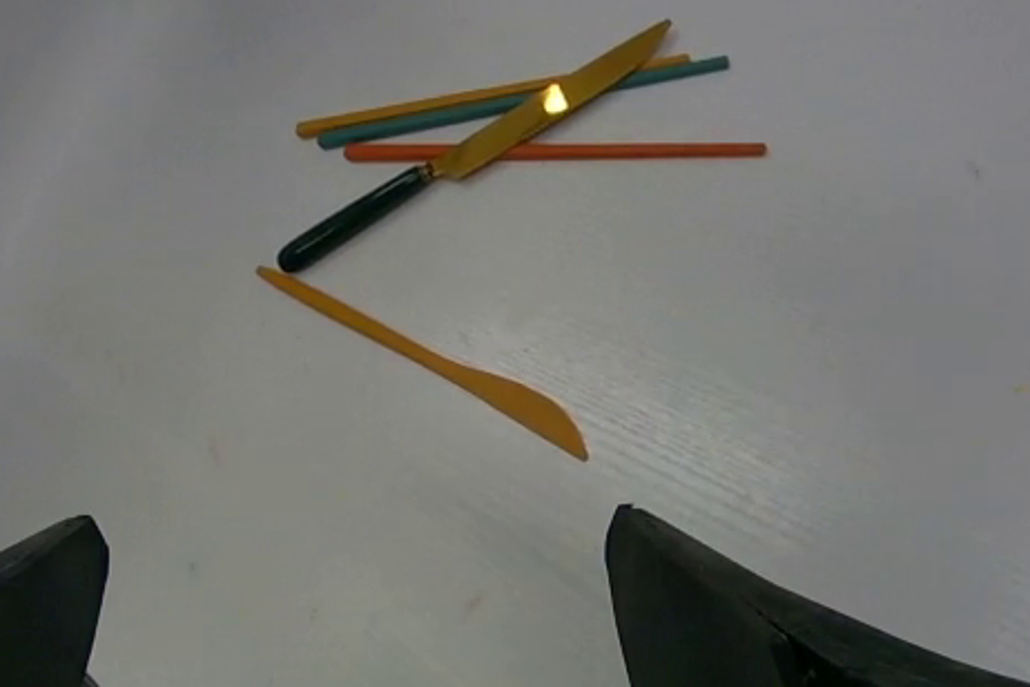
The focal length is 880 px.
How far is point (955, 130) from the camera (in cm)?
28.9
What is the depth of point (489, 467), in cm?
34.5
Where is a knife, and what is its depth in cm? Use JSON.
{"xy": [547, 108], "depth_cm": 36.3}
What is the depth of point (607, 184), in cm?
34.8
